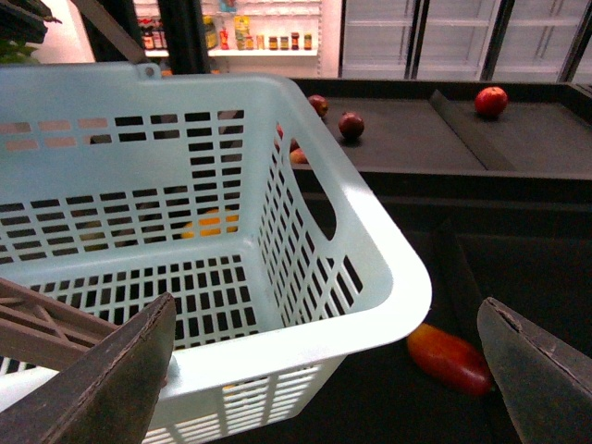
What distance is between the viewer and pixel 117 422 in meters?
0.074

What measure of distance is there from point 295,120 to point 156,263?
0.753 ft

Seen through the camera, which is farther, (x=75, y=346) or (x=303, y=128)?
(x=303, y=128)

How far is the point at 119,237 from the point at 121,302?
2.77 inches

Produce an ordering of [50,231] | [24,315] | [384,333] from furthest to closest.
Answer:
[50,231] > [384,333] > [24,315]

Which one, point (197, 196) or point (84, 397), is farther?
point (197, 196)

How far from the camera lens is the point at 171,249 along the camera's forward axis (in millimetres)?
417

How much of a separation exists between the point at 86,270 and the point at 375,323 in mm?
353

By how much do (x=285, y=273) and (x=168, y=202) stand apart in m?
0.154

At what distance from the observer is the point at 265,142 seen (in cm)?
36.1

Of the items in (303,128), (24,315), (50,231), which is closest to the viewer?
(24,315)

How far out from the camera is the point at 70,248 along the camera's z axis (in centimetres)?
38.7

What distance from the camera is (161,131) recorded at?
349 millimetres

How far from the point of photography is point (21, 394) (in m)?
0.107

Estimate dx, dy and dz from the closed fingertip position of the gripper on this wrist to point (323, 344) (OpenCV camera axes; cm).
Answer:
(0.2, 2.3, 4.1)

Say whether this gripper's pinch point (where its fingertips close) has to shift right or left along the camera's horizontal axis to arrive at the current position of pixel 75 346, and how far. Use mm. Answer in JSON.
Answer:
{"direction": "left", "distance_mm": 74}

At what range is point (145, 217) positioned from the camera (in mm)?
397

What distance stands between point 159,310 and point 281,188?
24.7 cm

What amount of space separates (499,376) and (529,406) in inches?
0.41

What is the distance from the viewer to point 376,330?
0.148 m

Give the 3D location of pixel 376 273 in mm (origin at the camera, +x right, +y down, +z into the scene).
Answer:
(41, 24, 186)

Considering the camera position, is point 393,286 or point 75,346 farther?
point 393,286

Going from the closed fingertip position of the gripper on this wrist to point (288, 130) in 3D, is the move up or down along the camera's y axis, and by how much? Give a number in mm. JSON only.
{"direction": "up", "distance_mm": 103}

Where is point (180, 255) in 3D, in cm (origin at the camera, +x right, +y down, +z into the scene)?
(-13.1, 3.3, 41.6)

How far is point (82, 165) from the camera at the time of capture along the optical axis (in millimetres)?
335

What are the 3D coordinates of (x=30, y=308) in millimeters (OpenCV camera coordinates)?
(-83, 26, 115)

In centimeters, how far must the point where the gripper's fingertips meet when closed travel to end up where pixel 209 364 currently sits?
5.6
